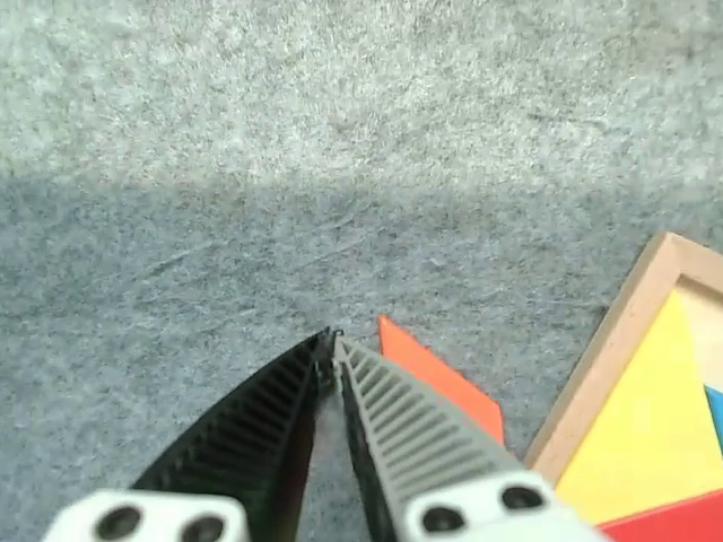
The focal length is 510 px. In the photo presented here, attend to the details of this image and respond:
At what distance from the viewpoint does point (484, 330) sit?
16.6 centimetres

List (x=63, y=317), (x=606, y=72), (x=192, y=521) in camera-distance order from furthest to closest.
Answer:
(x=63, y=317) > (x=606, y=72) > (x=192, y=521)

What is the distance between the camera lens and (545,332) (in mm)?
166

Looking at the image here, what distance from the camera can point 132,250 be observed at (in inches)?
6.50

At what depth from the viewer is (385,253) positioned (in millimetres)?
162

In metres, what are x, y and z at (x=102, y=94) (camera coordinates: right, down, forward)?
(-0.079, -0.054, 0.156)

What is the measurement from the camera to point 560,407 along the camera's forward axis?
16.4 centimetres

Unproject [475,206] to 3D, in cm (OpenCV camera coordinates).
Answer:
(3.5, -2.0, 15.9)

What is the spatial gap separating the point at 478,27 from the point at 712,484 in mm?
160

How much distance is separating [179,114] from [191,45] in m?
0.02

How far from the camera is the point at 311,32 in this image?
0.15m

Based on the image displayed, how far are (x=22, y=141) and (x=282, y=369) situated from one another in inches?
4.64

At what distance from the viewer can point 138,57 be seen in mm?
154

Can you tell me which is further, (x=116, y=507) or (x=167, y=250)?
(x=167, y=250)

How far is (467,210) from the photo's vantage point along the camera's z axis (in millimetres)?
159

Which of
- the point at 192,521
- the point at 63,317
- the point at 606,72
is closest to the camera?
the point at 192,521

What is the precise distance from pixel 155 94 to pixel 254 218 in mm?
47

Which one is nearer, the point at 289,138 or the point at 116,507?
the point at 116,507

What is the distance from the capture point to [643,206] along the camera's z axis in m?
0.16

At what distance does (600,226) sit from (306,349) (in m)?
0.10

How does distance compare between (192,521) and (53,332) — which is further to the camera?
(53,332)

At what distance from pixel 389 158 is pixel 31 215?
4.56 inches

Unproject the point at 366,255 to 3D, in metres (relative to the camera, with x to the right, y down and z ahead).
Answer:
(0.002, -0.005, 0.163)
